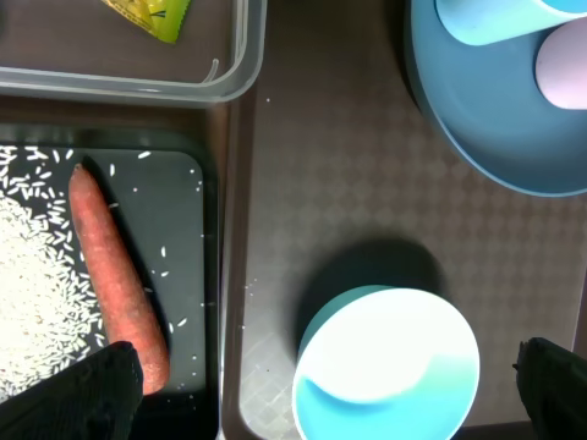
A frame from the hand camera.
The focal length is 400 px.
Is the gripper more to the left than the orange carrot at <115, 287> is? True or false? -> false
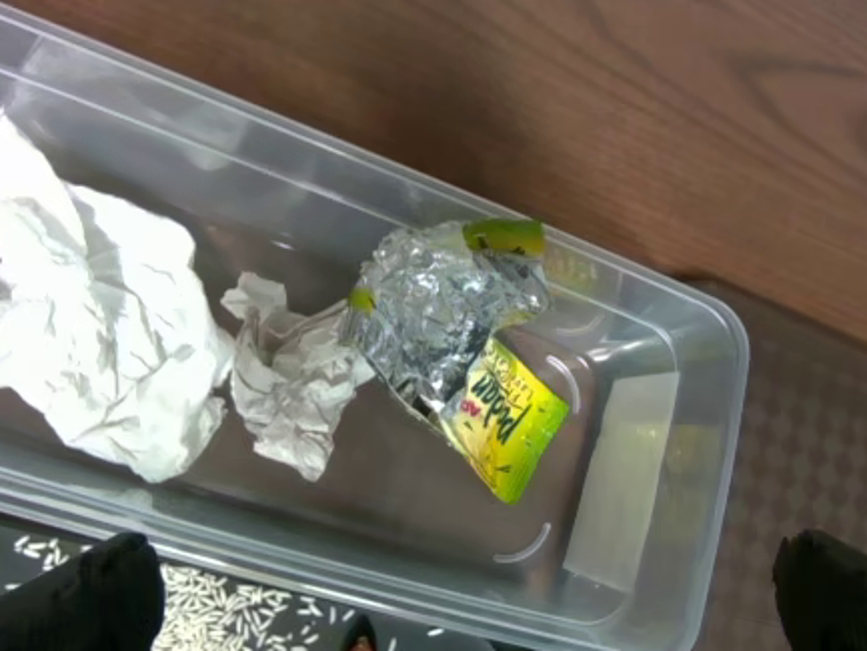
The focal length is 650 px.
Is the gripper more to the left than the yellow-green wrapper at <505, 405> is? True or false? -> true
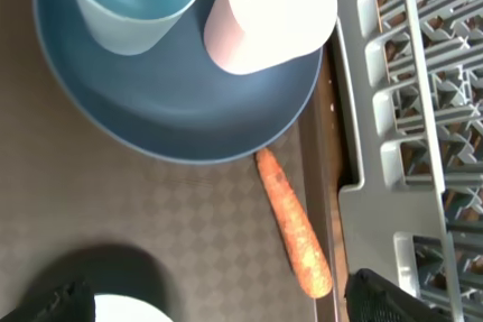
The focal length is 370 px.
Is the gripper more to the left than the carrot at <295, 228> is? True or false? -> true
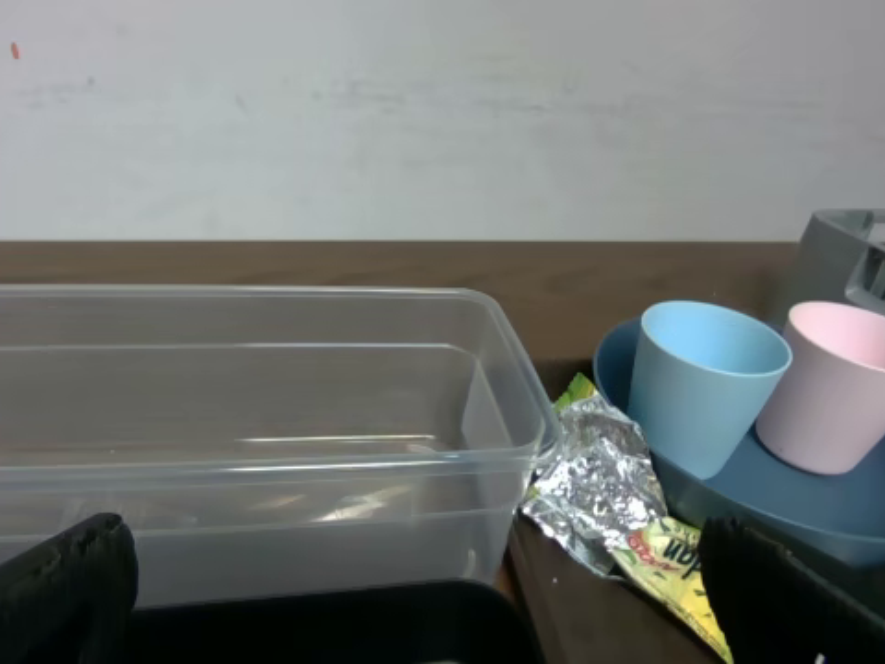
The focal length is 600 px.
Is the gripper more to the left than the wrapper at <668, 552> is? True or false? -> true
